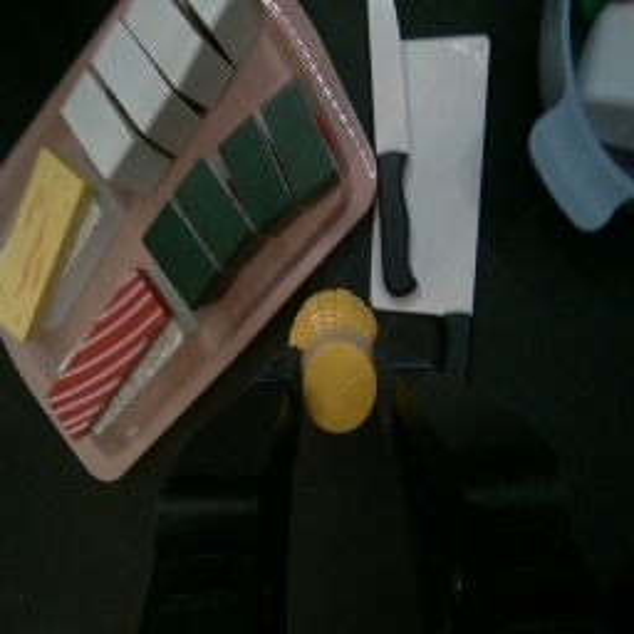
* **the black-handled knife @ x=395, y=191 depth value:** 208 mm
* **the surface at x=622, y=226 depth value:** 198 mm
* **the surface at x=199, y=518 depth value:** 71 mm
* **the surface at x=48, y=583 depth value:** 260 mm
* **the surface at x=397, y=172 depth value:** 208 mm
* **the surface at x=201, y=174 depth value:** 189 mm
